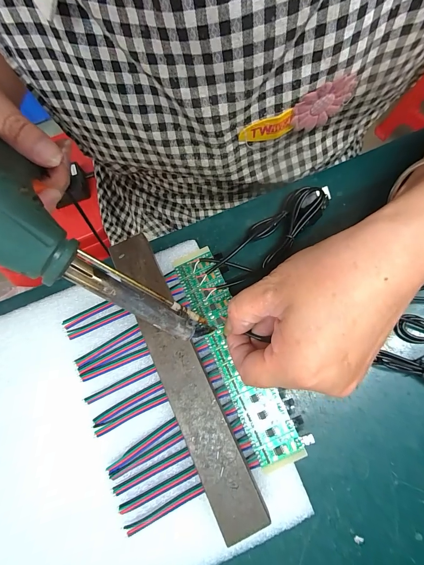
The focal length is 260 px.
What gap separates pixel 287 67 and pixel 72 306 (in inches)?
8.47

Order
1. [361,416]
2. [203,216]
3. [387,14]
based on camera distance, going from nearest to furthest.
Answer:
[387,14] → [361,416] → [203,216]

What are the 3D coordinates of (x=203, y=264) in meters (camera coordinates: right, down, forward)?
(-0.007, -0.014, 0.213)

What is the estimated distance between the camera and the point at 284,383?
136 millimetres

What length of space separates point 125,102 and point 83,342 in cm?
16.9

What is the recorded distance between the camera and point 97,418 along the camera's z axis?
188 millimetres

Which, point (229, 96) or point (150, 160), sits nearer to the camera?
point (229, 96)

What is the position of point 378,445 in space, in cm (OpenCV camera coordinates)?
(12.1, 11.8, 19.1)

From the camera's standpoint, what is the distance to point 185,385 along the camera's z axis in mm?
178

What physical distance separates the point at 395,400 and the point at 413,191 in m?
0.15

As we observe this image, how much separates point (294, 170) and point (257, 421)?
0.643 ft

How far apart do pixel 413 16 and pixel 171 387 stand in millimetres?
247

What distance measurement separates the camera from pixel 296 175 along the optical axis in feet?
0.72

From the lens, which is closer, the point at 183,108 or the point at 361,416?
the point at 183,108

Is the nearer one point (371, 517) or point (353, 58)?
point (353, 58)

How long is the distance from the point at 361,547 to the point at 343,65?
30.0cm

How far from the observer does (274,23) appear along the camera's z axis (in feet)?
0.38

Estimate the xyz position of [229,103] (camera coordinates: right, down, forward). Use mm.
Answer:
(10, -102, 150)

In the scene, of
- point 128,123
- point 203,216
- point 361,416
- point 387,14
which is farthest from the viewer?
point 203,216

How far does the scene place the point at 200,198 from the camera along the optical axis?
27.2cm

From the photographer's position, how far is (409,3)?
0.13 m

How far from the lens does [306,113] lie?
16.8 centimetres

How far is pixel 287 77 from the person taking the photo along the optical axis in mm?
147
